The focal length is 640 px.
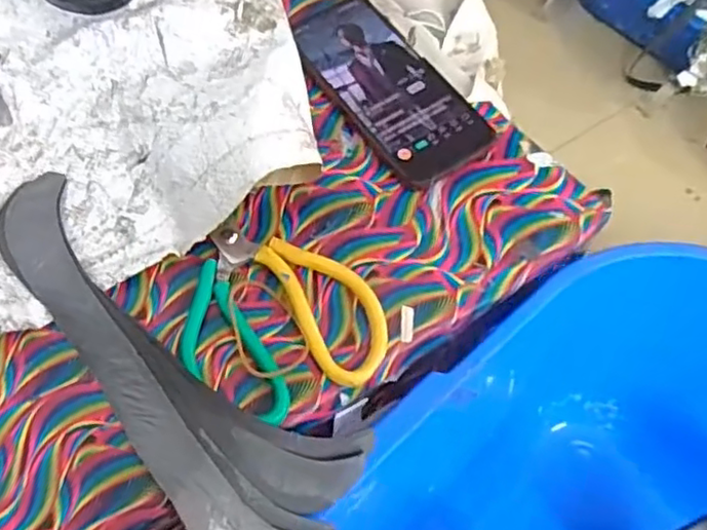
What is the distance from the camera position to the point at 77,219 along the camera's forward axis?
40.0 centimetres

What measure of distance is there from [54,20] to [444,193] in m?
0.317

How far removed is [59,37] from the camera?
0.435 m

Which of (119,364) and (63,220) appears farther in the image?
(63,220)

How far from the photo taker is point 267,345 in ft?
1.264

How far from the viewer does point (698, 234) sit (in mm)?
1384

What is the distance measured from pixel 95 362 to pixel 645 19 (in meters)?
1.346

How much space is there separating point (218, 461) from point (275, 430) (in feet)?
0.119

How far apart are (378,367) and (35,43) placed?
1.103 ft

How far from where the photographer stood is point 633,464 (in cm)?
59.6

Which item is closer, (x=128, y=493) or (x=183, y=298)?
(x=128, y=493)

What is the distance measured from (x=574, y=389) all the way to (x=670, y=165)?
3.101ft

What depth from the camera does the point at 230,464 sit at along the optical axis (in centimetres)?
34.9

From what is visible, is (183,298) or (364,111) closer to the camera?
(183,298)

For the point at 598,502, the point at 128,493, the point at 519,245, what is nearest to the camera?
the point at 128,493

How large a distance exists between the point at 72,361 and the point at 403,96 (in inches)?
11.57

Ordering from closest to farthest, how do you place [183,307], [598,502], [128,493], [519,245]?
[128,493], [183,307], [519,245], [598,502]

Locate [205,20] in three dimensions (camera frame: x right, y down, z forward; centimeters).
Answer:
(-11.0, -18.0, 45.0)

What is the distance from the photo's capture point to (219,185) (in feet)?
1.258

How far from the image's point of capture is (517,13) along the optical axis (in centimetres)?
154.8

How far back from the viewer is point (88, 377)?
361 mm

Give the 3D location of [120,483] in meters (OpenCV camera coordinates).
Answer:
(-0.130, 0.121, 0.336)

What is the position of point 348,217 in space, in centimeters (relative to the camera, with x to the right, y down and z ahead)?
(-0.7, -3.2, 43.5)
